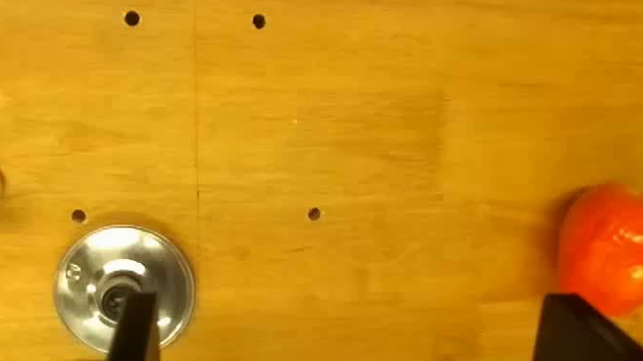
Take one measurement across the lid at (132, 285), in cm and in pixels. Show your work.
Real span: about 9.5 cm
Edge pixels: (54, 294), (194, 279)
Span in pixels = sqrt((194 - 54)^2 + (294 - 279)^2) = 141 px
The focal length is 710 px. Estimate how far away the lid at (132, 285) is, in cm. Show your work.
Depth = focal length * real span / span in pixels = 710 * 9.5 / 141 = 47.8 cm
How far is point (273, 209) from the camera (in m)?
0.478
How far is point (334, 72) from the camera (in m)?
0.457
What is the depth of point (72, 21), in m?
0.442
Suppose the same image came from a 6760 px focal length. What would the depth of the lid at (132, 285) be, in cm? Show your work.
Depth = focal length * real span / span in pixels = 6760 * 9.5 / 141 = 455.5 cm
